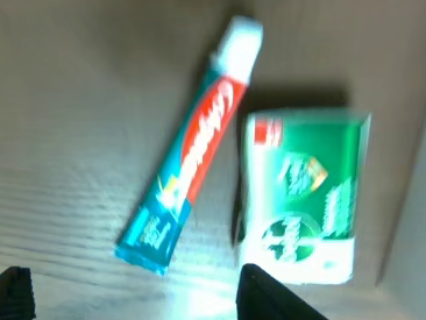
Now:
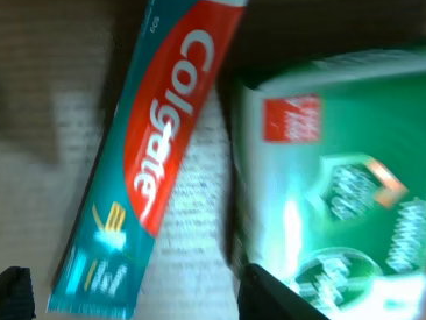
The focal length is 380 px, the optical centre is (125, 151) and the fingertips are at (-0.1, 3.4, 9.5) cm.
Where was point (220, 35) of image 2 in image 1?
[235, 92]
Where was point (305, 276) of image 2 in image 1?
[275, 228]
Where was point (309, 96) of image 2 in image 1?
[278, 119]
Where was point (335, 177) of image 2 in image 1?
[291, 166]
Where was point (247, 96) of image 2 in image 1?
[248, 118]
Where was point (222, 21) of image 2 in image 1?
[236, 85]
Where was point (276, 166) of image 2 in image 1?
[259, 159]
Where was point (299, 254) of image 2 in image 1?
[271, 214]
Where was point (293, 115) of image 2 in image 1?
[269, 130]
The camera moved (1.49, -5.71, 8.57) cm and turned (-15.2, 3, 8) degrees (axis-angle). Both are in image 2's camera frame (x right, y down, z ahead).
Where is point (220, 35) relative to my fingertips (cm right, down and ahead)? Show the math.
Match in image 1: (235, 92)
Lens distortion: small
Without the rotation = (235, 92) rotated by (15.2, -3, -8) degrees = (205, -32)
Shift in y = -32 - 35 = -67 px
Pixels from centre = -32 - 151 = -183 px
Depth = (focal length * move down - pixels from centre * move ahead) / shift = (380 * (-5.71) - (-183) * 8.57) / (-67) = (-2169.8 - (-1568.31)) / (-67) = -601.49 / (-67) = 9.0 cm
Right of the camera = (x - centre x) * depth / focal length = (220 - 125) * 9.0 / 380 = 2.2 cm
Down from the camera = (y - centre y) * depth / focal length = (35 - 151) * 9.0 / 380 = -2.7 cm
Offset = (right, down, depth) - fingertips = (2.2, -2.7, 9.0) - (-0.1, 3.4, 9.5) = (2.3, -6.1, -0.5) cm
Is that point where the fingertips would close? no
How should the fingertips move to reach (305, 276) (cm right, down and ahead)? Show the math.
Match in image 1: (275, 228)
Lens distortion: small
Without the rotation = (275, 228) rotated by (15.2, -3, -8) degrees = (253, 106)
Shift in y = 106 - 276 = -170 px
Pixels from centre = 106 - 151 = -45 px
Depth = (focal length * move down - pixels from centre * move ahead) / shift = (380 * (-5.71) - (-45) * 8.57) / (-170) = (-2169.8 - (-385.65)) / (-170) = -1784.15 / (-170) = 10.5 cm
Right of the camera = (x - centre x) * depth / focal length = (305 - 125) * 10.5 / 380 = 5.0 cm
Down from the camera = (y - centre y) * depth / focal length = (276 - 151) * 10.5 / 380 = 3.5 cm
Offset = (right, down, depth) - fingertips = (5.0, 3.5, 10.5) - (-0.1, 3.4, 9.5) = (5.1, 0.1, 1.0) cm
Is that point where the fingertips would close? no
